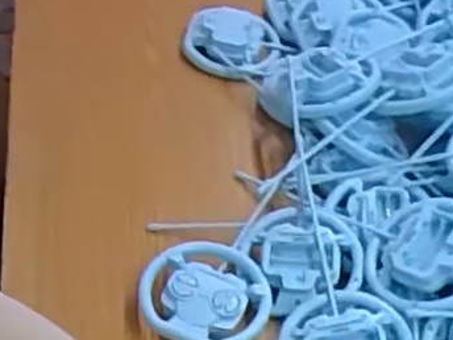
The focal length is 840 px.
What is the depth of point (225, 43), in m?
0.905
